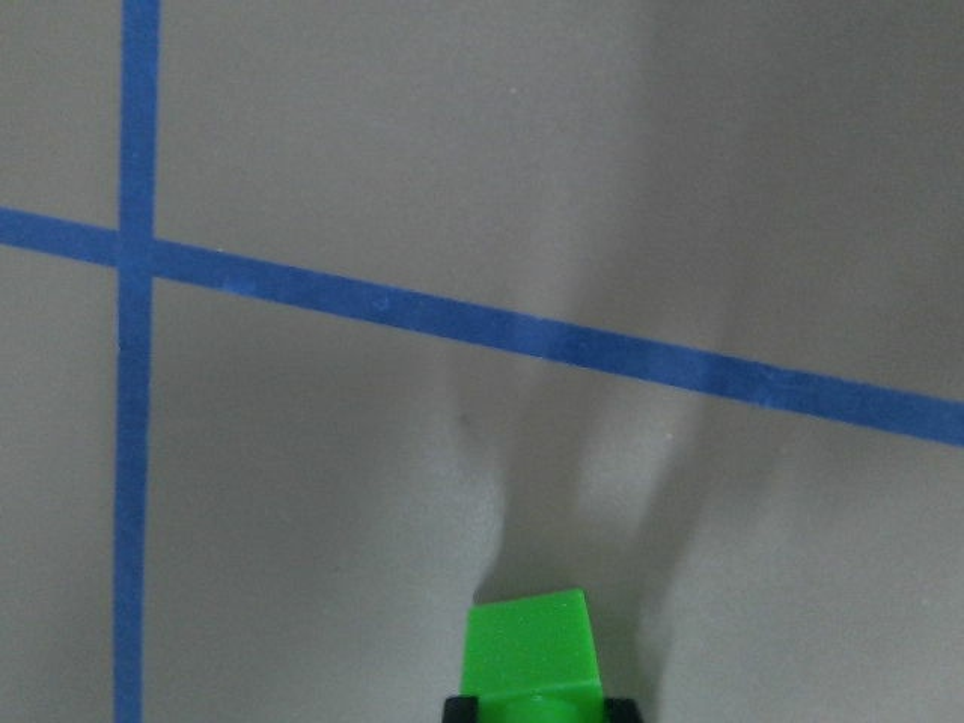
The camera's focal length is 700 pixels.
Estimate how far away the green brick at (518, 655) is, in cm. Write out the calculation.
Physical size ~ 3.1 cm
Edge pixels: (464, 655), (597, 655)
Size in the image = 597 - 464 = 133 px
Distance = focal length * physical size / size in the image = 700 * 3.1 / 133 = 16.3 cm
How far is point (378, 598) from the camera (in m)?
0.197
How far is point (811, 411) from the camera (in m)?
0.162
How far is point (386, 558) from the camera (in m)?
0.193
